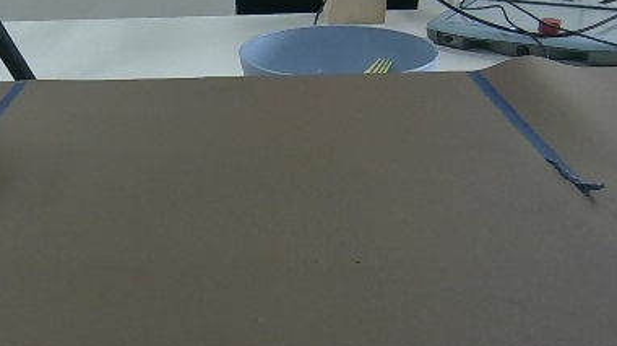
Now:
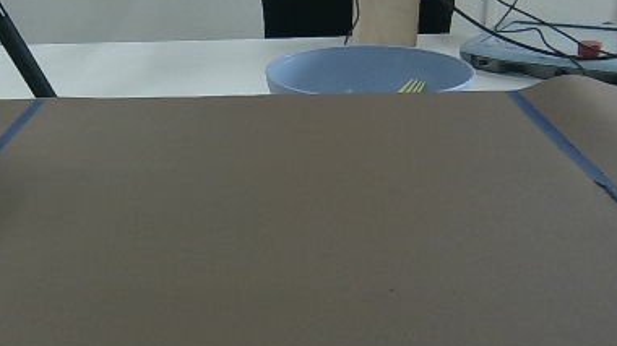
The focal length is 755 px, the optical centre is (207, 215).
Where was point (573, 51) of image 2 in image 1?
[534, 28]
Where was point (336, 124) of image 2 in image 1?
[307, 105]
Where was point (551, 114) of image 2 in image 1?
[507, 94]
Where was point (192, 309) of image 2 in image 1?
[175, 282]
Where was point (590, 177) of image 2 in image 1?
[540, 154]
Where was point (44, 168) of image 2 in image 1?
[29, 150]
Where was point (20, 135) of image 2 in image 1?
[3, 118]
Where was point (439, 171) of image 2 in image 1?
[402, 149]
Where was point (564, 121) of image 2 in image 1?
[519, 100]
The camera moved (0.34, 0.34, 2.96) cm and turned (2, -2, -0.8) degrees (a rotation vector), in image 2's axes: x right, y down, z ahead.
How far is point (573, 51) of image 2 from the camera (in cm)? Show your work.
Match in image 1: (534, 28)
Lens distortion: small
Corrected for the turn = (534, 28) rotated by (-2, 2, 0.8) degrees = (565, 58)
Disparity in x = 565 - 573 = -8 px, too small to triangulate
Estimated depth ≈ 102.0 cm
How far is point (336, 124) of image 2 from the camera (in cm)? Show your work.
Match in image 1: (307, 105)
Lens distortion: small
Corrected for the turn = (307, 105) rotated by (-2, 2, 0.8) degrees = (335, 133)
Disparity in y = 133 - 124 = 9 px, too small to triangulate
Estimated depth ≈ 57.3 cm
